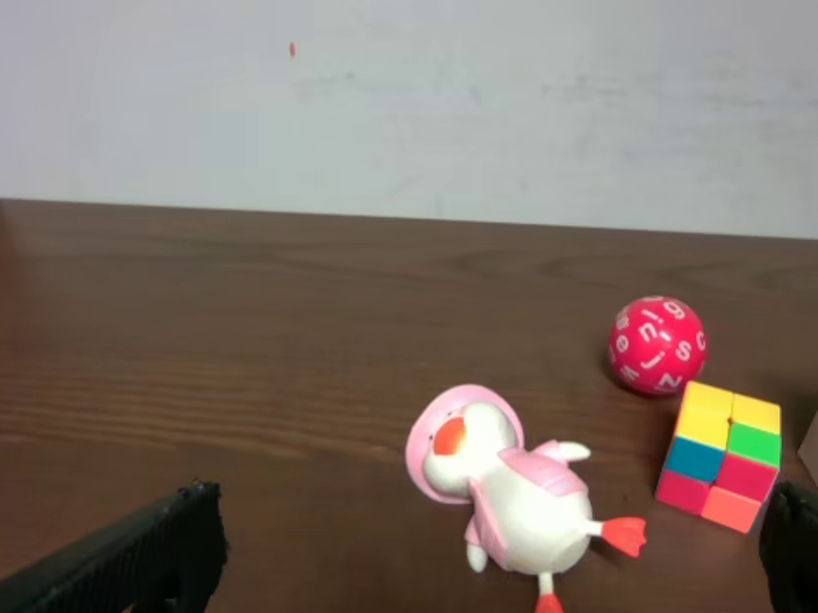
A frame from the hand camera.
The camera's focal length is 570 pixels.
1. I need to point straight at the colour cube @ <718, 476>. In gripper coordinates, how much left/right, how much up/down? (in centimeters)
11.5 cm to the right, then 12.2 cm down
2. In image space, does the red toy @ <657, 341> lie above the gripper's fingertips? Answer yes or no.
yes
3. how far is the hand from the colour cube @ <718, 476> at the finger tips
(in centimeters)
22.1 cm
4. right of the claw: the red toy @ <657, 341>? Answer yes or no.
yes
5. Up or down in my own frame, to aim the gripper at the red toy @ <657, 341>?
down
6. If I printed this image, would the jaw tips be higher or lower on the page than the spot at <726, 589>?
higher
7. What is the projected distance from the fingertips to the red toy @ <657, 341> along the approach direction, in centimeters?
23.2 cm
